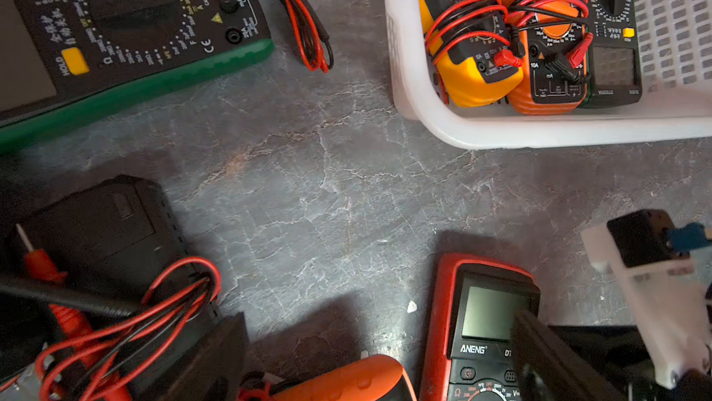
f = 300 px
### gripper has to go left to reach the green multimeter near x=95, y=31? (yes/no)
yes

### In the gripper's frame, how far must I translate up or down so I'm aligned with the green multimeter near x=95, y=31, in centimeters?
Move the gripper 7.3 centimeters up.

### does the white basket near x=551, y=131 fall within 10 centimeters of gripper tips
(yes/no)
no

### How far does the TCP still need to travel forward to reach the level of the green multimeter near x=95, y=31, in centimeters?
11.5 centimeters ahead.

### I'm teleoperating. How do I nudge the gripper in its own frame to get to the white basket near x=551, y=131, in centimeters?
It's 9.4 centimeters right, 2.8 centimeters up and 8.8 centimeters forward in the gripper's frame.

